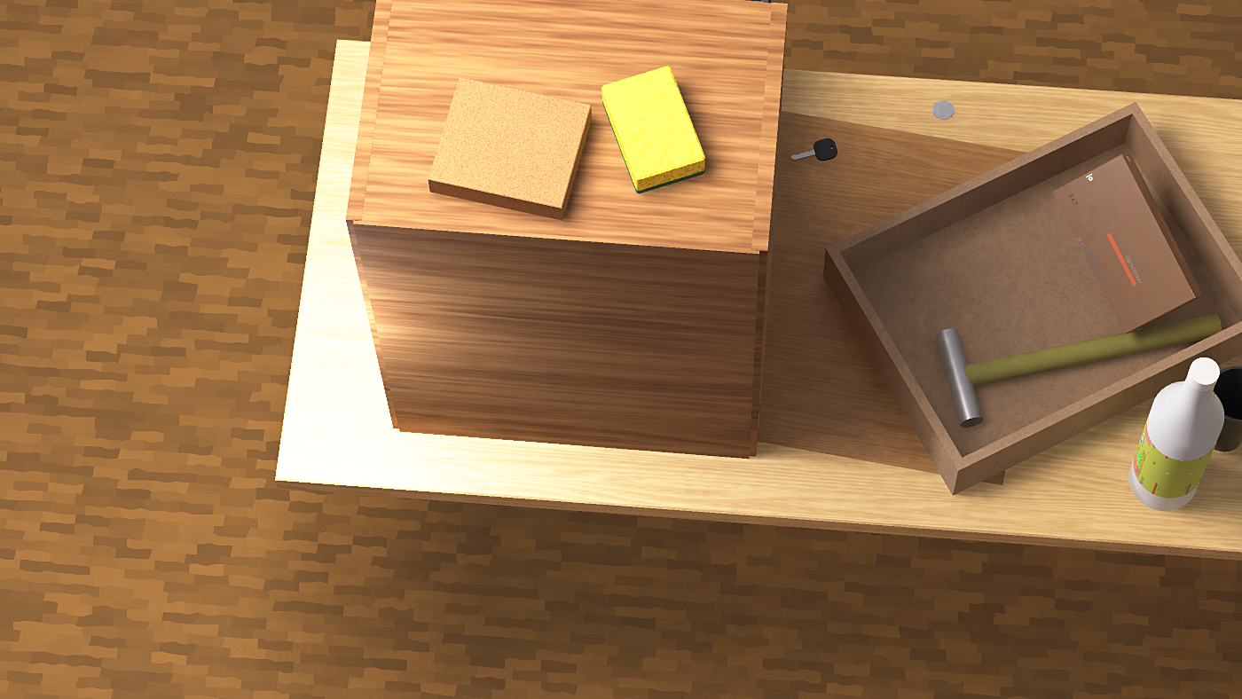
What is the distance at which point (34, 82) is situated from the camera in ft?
14.298

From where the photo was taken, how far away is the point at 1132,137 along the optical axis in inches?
140.24

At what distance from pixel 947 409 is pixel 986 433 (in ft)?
0.165

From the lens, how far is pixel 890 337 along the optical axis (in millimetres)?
3424

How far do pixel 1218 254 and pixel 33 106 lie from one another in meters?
1.738

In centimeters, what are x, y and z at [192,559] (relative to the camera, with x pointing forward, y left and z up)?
(406.9, 55.9, -27.4)

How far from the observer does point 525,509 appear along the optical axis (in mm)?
4088

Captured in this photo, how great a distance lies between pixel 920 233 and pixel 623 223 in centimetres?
64.9

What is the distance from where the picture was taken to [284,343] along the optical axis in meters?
4.190

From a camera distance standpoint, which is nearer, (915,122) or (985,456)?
(985,456)

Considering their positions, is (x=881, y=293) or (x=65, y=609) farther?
(x=65, y=609)

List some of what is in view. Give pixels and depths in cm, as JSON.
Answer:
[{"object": "hammer", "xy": [1054, 357], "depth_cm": 346.1}, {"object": "bottle", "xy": [1178, 439], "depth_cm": 324.1}]

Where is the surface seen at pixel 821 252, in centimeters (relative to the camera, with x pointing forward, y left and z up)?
(355.0, -22.9, 11.1)

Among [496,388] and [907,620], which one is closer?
[496,388]

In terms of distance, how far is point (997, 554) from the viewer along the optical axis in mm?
4050

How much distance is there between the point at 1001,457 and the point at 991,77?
1069 mm

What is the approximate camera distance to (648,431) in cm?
340.3

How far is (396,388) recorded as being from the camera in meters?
3.355
